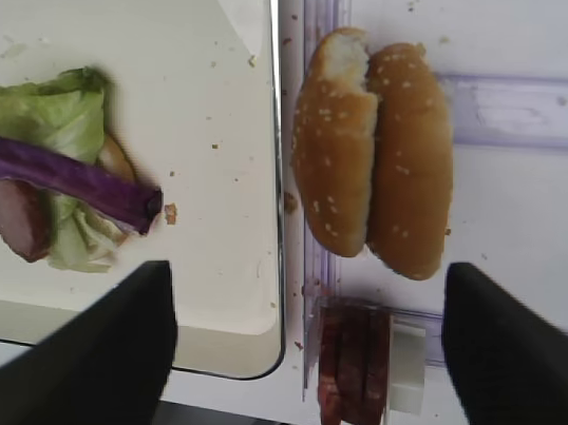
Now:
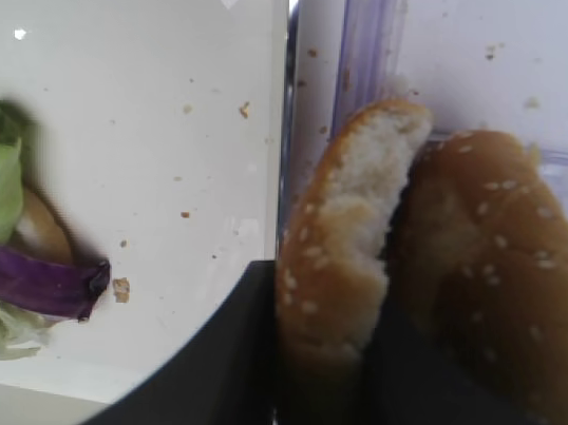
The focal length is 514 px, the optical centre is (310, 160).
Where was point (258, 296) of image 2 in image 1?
on the gripper
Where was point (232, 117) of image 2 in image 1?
[242, 68]
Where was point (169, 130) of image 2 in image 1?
[201, 81]
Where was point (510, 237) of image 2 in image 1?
[391, 81]
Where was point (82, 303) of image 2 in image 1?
[143, 218]
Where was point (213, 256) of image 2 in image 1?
[235, 179]
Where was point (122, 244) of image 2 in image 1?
[171, 174]
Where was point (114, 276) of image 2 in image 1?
[165, 203]
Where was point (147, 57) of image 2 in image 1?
[186, 28]
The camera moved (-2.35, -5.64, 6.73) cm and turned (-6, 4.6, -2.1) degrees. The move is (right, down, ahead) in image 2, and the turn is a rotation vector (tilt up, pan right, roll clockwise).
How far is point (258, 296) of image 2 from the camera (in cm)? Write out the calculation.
In image 1: it moves with the camera, so can't triangulate
Estimated depth ≈ 9.9 cm
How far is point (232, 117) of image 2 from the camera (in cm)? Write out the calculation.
In image 1: (242, 68)
Lens distortion: small
Without the rotation = (242, 68) rotated by (6, -4.6, 2.1) degrees = (202, 6)
Disparity in y = 6 − 117 = -111 px
Pixels from centre = 6 − 160 = -154 px
Depth = (focal length × move down − pixels from centre × move ahead) / disparity = (514 × (-5.64) − (-154) × 6.73) / (-111) = (-2898.96 − (-1036.42)) / (-111) = -1862.54 / (-111) = 16.8 cm
